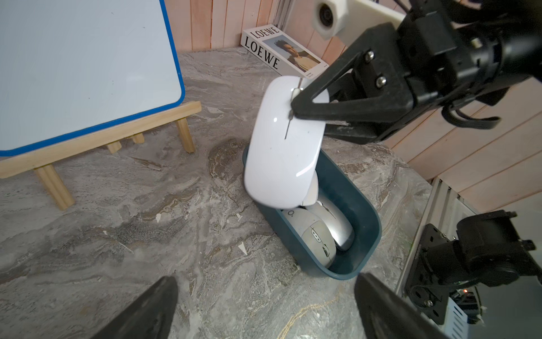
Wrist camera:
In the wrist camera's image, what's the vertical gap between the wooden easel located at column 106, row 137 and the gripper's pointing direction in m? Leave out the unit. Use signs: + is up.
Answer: 0.024
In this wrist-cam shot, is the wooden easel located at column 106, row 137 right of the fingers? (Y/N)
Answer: N.
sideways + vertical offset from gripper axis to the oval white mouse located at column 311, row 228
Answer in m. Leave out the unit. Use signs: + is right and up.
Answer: 0.070, -0.118
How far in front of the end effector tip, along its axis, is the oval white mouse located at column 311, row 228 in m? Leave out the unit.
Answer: 0.164
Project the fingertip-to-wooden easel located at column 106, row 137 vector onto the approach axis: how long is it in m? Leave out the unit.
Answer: 0.148
